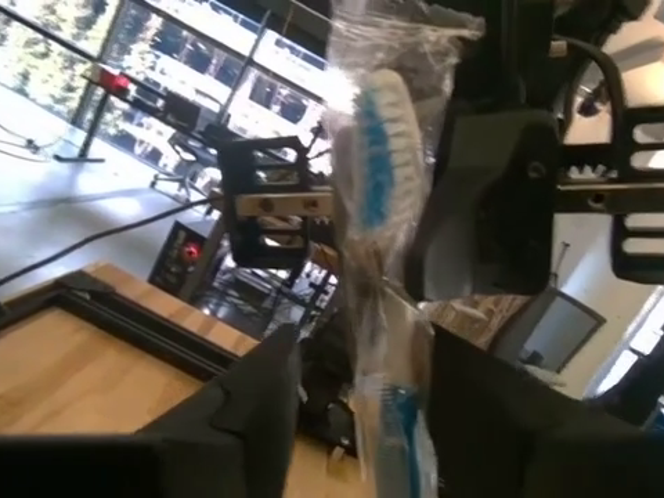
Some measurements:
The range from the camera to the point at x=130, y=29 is 4.29 meters.
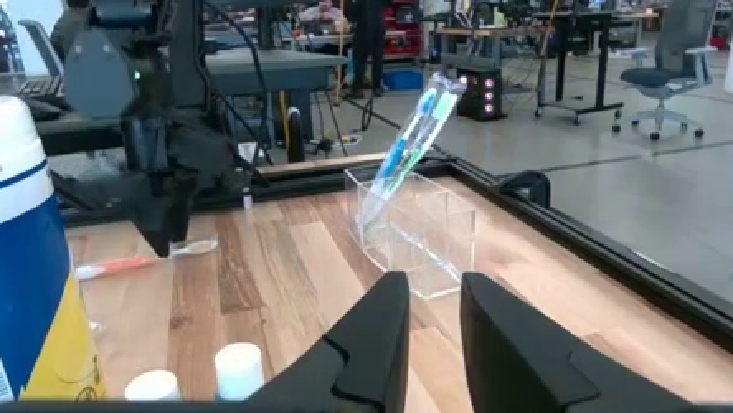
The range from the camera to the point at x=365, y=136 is 4.03 meters.
